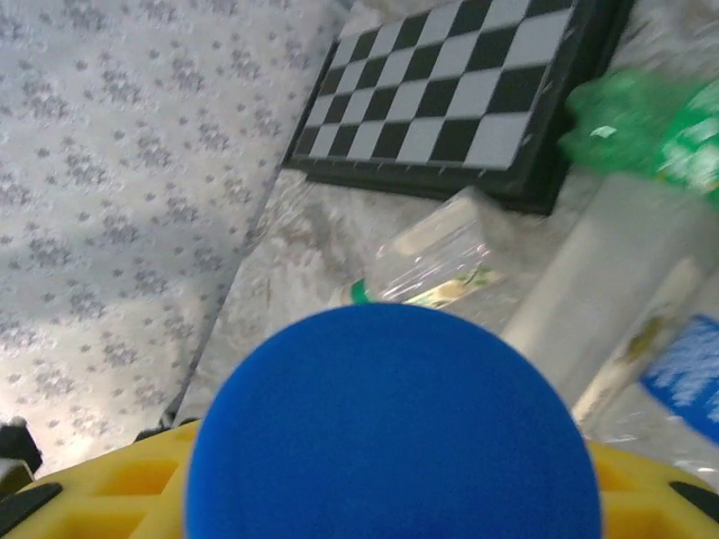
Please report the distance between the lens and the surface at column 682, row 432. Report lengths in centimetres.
17.6

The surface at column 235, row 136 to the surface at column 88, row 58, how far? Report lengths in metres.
0.201

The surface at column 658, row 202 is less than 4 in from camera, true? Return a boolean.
False

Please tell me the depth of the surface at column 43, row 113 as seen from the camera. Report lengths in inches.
20.5

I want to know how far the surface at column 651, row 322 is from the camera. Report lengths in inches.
8.3

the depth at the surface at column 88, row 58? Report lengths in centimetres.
53.2

